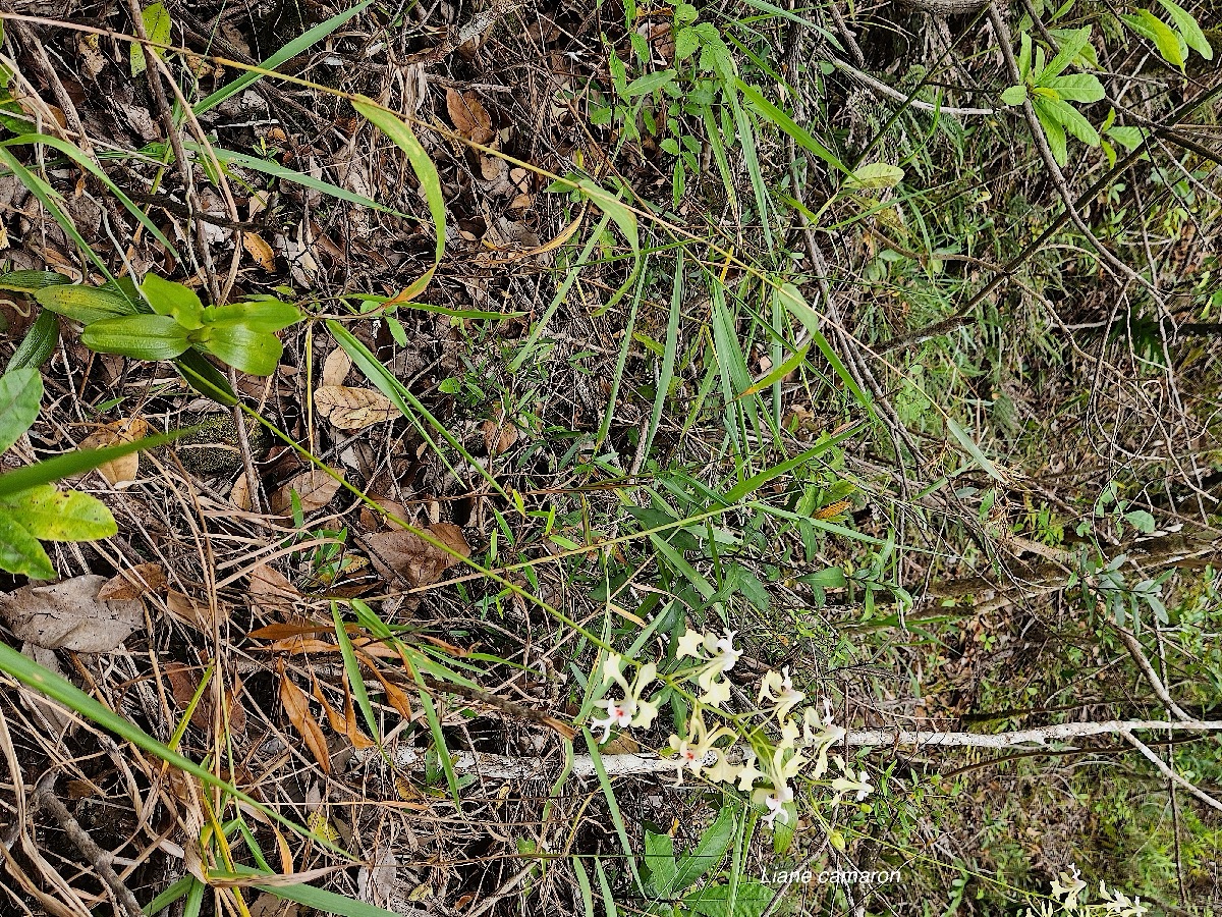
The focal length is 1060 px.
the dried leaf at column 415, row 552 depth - 83 cm
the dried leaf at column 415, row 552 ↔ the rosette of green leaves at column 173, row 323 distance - 30 cm
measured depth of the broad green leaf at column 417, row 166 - 56 cm
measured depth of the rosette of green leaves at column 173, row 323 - 58 cm
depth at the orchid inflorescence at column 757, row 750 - 64 cm
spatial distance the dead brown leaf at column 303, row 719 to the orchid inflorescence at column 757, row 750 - 33 cm
